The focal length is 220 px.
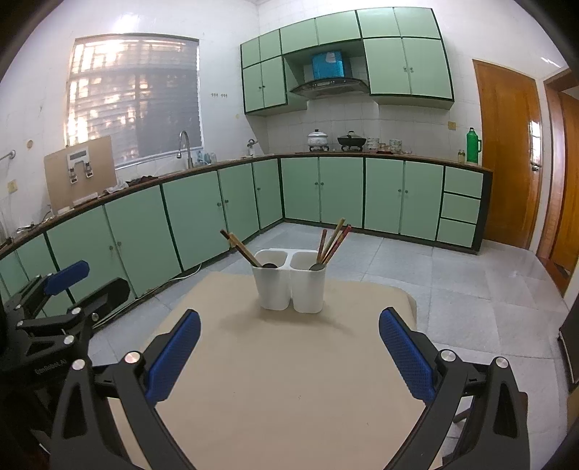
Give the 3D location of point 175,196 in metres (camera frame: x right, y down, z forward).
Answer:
(-0.805, -0.355, 1.397)

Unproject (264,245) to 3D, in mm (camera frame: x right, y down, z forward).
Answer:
(-230, -6, 2051)

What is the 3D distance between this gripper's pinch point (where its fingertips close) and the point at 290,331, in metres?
0.33

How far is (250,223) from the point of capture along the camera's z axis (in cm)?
210.3

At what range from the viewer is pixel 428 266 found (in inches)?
58.16

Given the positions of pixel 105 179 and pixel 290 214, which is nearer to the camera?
pixel 105 179

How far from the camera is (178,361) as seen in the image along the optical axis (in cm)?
8.5

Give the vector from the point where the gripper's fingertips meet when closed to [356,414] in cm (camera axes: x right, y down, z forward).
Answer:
(10.0, 21.6, 12.1)

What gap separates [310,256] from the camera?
477 millimetres

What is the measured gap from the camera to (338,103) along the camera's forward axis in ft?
7.14

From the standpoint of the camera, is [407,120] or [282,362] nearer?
[282,362]

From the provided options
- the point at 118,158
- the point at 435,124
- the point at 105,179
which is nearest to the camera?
the point at 105,179

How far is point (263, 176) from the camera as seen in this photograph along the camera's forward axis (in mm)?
2164

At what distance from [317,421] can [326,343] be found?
16.3 cm

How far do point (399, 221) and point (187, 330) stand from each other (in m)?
2.09

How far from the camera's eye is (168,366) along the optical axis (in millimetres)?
76

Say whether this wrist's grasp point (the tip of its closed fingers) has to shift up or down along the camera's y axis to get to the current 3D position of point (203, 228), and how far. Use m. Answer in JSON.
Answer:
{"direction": "up", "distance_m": 0.178}

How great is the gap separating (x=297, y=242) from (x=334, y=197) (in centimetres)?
59.9

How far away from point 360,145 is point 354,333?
82.71 inches

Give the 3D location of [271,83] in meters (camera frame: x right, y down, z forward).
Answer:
(-0.205, -1.861, 2.037)

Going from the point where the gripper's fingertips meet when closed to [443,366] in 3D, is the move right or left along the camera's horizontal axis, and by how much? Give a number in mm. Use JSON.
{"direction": "right", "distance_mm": 60}

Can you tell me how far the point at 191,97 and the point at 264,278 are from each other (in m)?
2.29

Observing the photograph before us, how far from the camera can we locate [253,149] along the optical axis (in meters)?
2.61

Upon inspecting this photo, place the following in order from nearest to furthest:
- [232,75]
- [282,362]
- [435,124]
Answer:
[282,362], [435,124], [232,75]

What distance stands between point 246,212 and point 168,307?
1.12m

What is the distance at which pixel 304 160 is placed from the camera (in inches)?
85.27

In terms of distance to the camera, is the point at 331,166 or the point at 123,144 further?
the point at 331,166
